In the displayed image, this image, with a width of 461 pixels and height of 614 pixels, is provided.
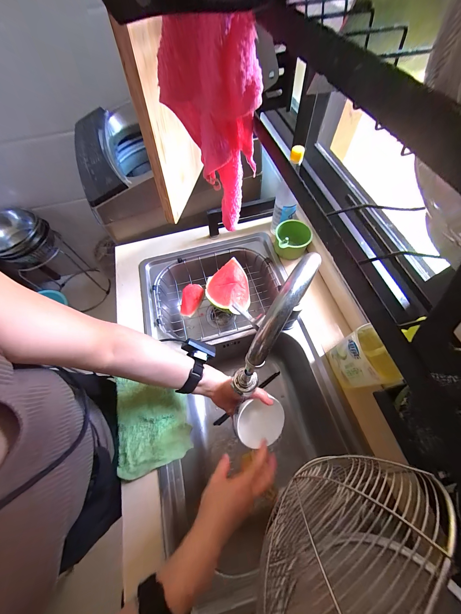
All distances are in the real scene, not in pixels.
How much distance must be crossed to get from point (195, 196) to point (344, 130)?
19.41 inches

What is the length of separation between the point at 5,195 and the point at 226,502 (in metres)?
1.888

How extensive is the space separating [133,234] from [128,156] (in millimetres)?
455

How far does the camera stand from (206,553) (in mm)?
292

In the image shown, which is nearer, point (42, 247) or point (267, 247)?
point (267, 247)

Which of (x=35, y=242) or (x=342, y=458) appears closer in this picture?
(x=342, y=458)

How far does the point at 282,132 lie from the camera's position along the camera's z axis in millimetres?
514

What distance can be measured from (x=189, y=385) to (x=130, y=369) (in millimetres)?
114

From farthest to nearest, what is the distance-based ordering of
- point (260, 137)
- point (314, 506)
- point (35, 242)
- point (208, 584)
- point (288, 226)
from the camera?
point (35, 242) → point (288, 226) → point (208, 584) → point (260, 137) → point (314, 506)

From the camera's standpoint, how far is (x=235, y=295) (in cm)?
58.4

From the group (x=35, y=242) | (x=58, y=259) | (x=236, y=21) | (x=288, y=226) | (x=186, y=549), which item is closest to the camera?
(x=236, y=21)

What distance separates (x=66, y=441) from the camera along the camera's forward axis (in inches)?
9.81

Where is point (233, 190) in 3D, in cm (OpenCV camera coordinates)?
(0.3, -12.4, 22.5)

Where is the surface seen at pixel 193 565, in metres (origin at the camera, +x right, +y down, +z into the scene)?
(-0.049, 0.344, 0.281)

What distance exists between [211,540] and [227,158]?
0.480 metres

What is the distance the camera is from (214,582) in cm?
36.1

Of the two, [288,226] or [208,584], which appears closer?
[208,584]

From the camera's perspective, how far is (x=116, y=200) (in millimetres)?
607

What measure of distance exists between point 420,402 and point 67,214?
1.865 metres

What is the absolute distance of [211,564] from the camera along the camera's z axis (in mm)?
291

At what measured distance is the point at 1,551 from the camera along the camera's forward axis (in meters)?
0.162

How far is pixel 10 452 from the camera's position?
17.7 cm

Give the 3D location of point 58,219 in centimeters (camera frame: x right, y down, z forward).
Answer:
(-113.9, -58.3, 140.4)
